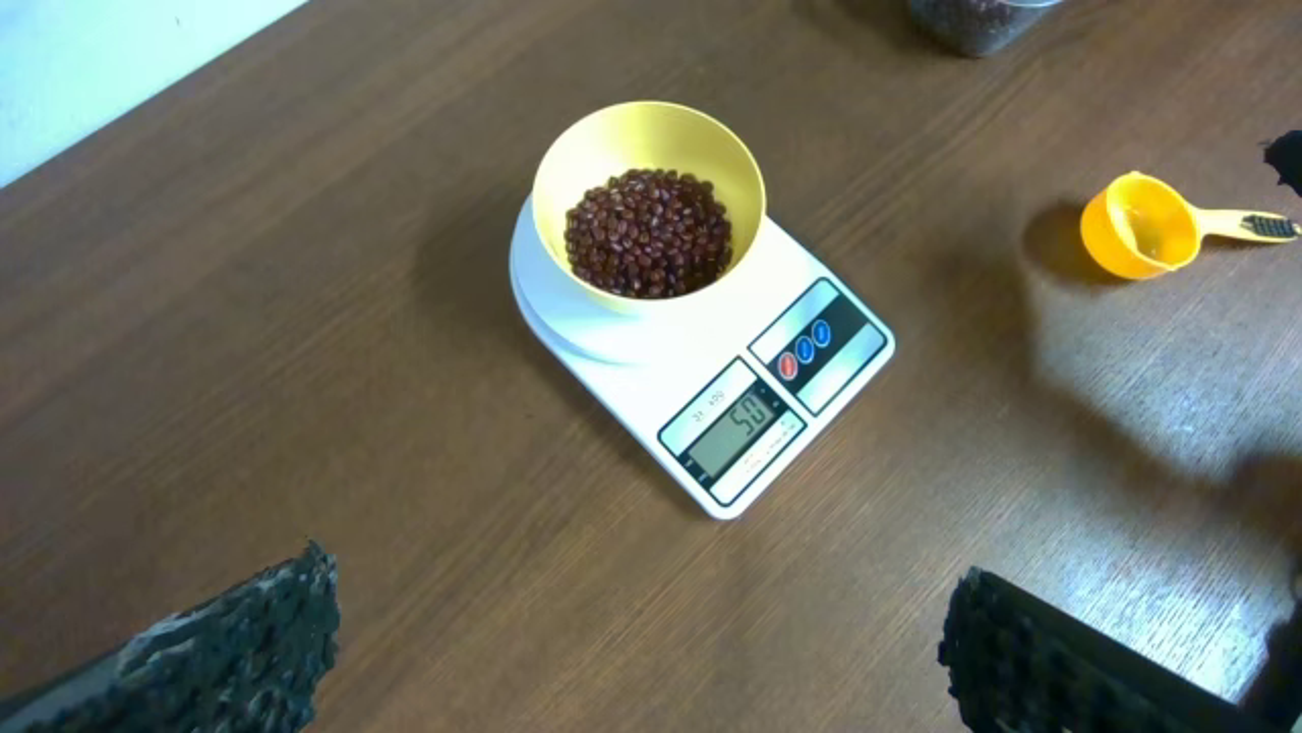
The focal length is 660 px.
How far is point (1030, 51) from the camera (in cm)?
48.6
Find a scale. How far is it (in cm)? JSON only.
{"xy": [839, 367], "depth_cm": 38.2}
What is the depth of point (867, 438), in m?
0.386
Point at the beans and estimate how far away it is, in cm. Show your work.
Location: (649, 231)
Edges: (564, 234), (731, 234)
Size in the image = 731 - 564 = 167 px
True size ≈ 9.5 cm
Depth = focal length · true size / size in the image = 660 · 9.5 / 167 = 37.5 cm
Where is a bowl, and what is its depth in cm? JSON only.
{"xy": [564, 167], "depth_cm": 36.2}
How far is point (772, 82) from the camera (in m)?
0.474
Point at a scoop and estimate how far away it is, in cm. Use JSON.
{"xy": [1136, 224], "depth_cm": 41.8}
